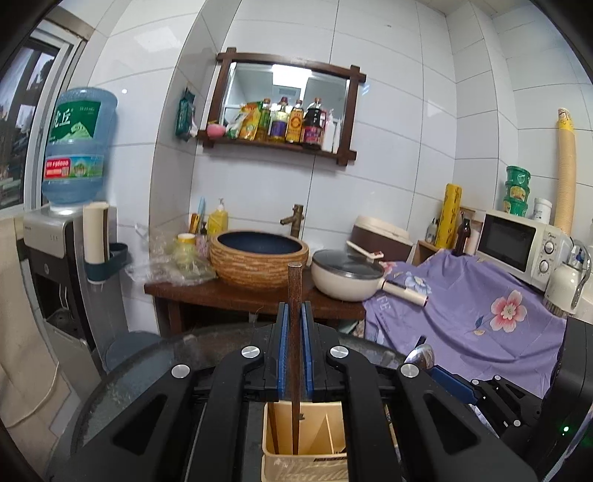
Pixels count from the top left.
<question>How much is the distance from the point at (x=255, y=221) to the point at (x=192, y=269)? Report lengths in millimetres.</question>
<answer>454</answer>
<question>How far is the point at (x=148, y=234) from the point at (x=265, y=237)? Report lengths in millimetres.</question>
<answer>516</answer>
<question>Distance from the point at (x=229, y=120) to the point at (x=128, y=241)? Report lengths in millimetres.</question>
<answer>744</answer>
<question>depth from camera for the point at (x=255, y=221)
Report lengths in millimetres.</question>
<answer>1119</answer>
<question>Depth of the point at (x=148, y=234) from the viewer? Report lengths in millimetres.</question>
<answer>686</answer>
